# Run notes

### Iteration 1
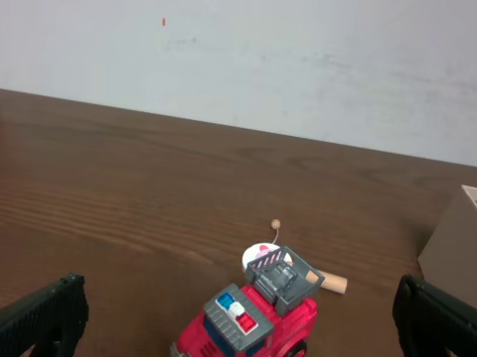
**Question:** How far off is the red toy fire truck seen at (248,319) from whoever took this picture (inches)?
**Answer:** 7.7

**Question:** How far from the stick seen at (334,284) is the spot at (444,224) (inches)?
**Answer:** 5.2

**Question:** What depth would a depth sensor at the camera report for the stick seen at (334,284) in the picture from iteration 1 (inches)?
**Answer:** 12.0

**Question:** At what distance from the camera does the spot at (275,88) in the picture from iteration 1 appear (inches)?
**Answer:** 22.7


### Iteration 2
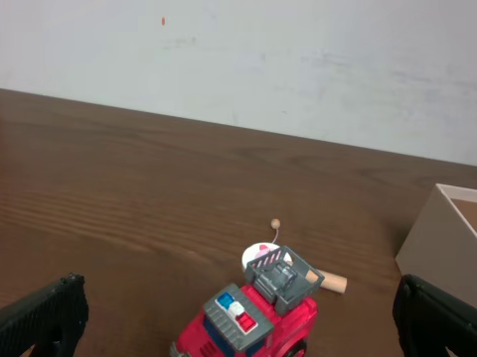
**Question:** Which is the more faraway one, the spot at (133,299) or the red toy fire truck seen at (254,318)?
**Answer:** spot at (133,299)

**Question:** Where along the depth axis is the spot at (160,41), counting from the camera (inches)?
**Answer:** 21.9

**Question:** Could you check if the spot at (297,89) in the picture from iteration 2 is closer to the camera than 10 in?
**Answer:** no

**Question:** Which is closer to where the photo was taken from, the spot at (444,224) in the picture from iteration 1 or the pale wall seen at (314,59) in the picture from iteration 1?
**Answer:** spot at (444,224) in the picture from iteration 1

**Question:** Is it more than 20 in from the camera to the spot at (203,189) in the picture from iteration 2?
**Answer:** no

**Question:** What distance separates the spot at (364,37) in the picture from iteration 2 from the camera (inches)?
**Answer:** 20.3

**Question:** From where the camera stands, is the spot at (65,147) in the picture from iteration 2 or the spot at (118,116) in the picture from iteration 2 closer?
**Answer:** spot at (65,147) in the picture from iteration 2

